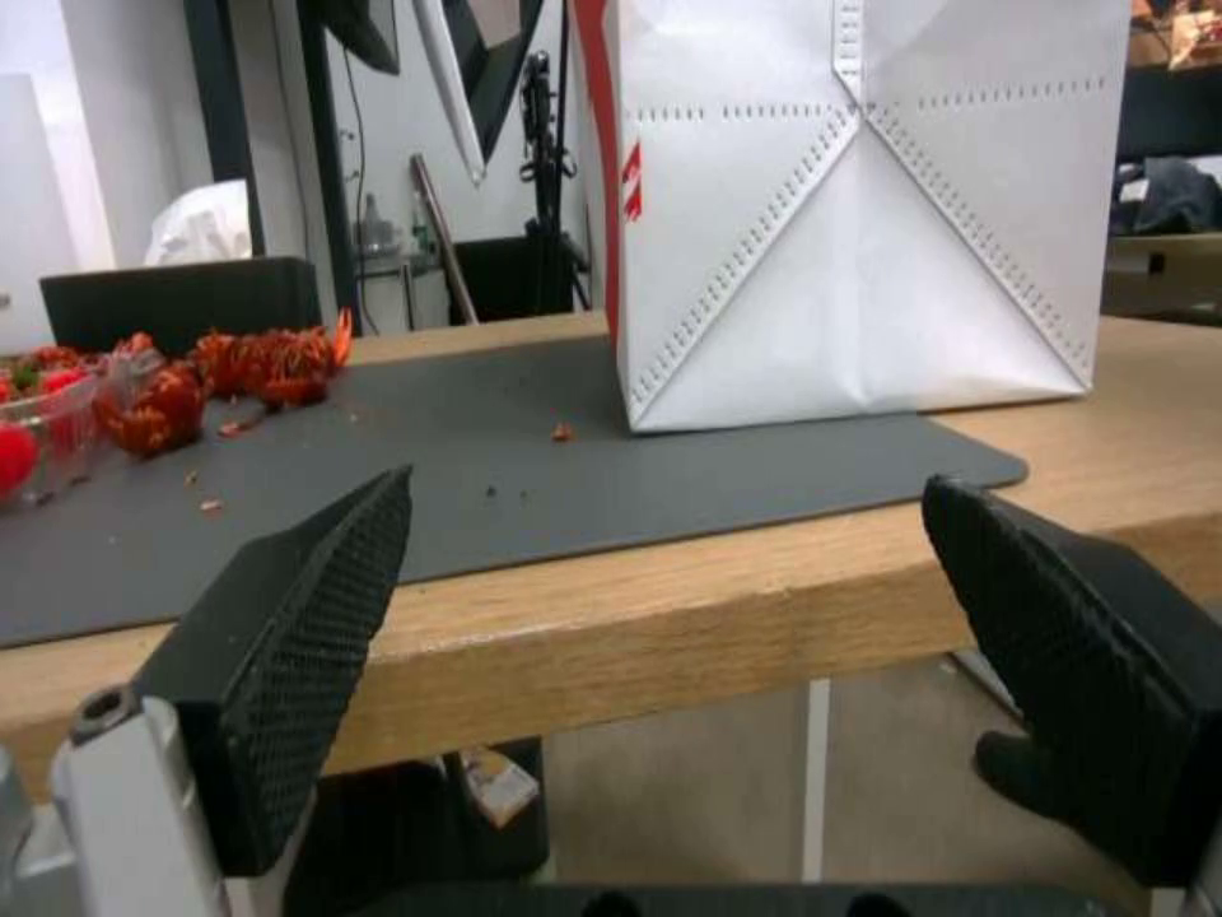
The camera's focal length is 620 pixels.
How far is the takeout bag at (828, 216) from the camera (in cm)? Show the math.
Real span ≈ 19.8 cm
Endpoints: (616, 216), (1108, 216)
Span in the image = 1108 − 616 = 492 px
Distance = focal length × real span / span in the image = 620 × 19.8 / 492 = 25.0 cm
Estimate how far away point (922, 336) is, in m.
0.26
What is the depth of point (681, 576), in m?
0.16
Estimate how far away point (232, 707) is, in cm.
6.8
